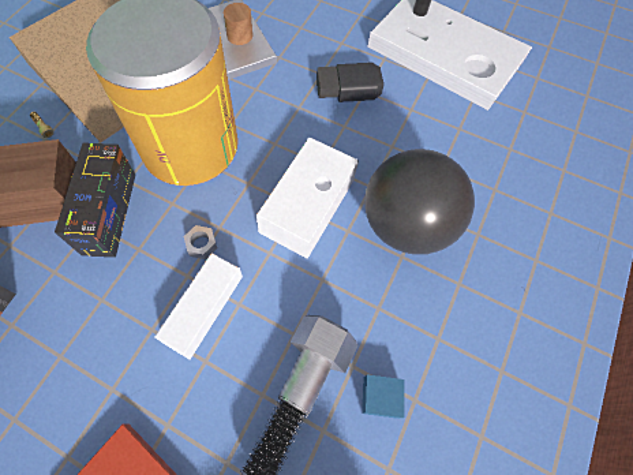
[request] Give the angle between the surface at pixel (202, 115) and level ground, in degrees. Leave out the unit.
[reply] 90
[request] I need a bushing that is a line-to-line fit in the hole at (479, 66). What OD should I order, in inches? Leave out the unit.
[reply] 1
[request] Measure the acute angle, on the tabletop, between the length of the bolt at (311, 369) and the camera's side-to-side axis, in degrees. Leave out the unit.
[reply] 63
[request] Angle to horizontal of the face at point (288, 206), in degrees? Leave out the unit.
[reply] 0
